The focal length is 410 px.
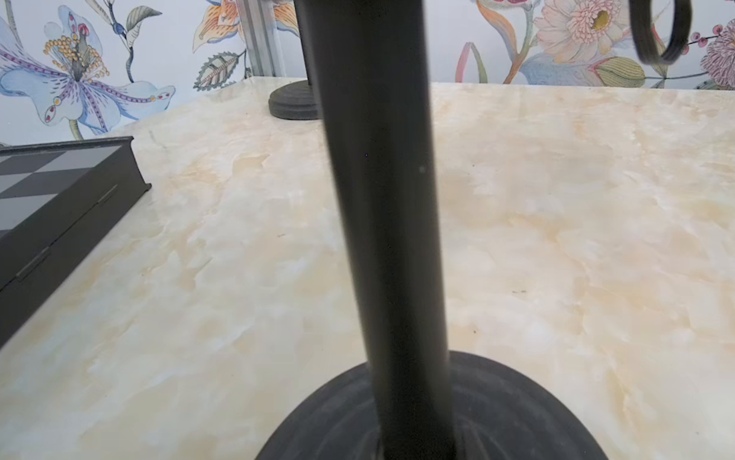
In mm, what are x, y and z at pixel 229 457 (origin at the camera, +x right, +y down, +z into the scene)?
(-46, 73, 149)

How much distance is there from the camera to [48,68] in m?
0.46

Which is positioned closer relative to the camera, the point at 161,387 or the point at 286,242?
the point at 161,387

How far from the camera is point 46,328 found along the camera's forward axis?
0.22 meters

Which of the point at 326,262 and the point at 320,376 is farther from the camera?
the point at 326,262

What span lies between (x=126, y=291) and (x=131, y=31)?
423 mm

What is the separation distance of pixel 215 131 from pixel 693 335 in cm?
43.4

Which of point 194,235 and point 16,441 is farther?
point 194,235

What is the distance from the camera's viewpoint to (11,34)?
43.3cm

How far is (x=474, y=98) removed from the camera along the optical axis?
1.523 feet

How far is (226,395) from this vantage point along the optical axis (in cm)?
17.1

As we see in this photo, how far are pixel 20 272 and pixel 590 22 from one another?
1.991 ft

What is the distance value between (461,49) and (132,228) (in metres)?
0.49

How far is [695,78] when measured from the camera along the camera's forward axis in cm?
47.4

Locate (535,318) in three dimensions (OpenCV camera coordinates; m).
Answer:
(0.078, 0.038, 0.179)

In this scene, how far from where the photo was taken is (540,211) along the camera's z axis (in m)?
0.25

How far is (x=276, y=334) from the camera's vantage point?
195mm

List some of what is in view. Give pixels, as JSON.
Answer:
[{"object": "pole", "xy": [383, 248]}]
